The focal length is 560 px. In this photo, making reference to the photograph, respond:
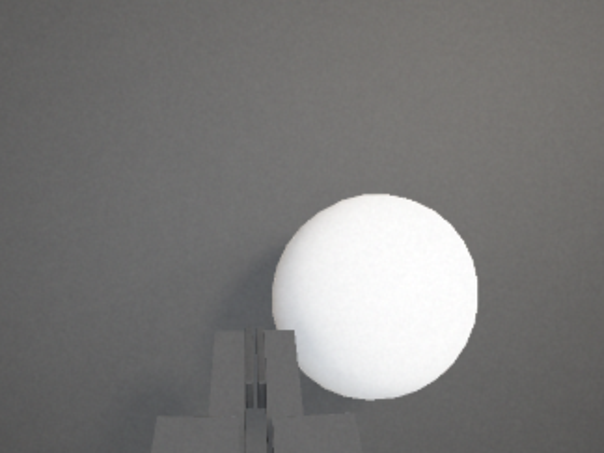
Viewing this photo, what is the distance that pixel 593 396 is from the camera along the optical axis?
229 mm

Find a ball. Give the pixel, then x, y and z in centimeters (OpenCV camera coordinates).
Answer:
(375, 297), at (2.0, 1.9, 14.9)

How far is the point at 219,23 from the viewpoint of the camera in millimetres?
215

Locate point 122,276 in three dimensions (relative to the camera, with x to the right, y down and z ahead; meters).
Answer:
(-0.066, 0.020, 0.202)

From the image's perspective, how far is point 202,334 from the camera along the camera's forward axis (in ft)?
0.673

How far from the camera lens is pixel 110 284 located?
0.201 m

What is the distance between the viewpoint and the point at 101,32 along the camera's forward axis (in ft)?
0.679

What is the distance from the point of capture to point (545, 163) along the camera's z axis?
233 mm

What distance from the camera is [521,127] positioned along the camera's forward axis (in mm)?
232

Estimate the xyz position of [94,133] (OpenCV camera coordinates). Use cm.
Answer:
(-8.0, -3.5, 20.4)

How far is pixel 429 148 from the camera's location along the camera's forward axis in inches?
8.85
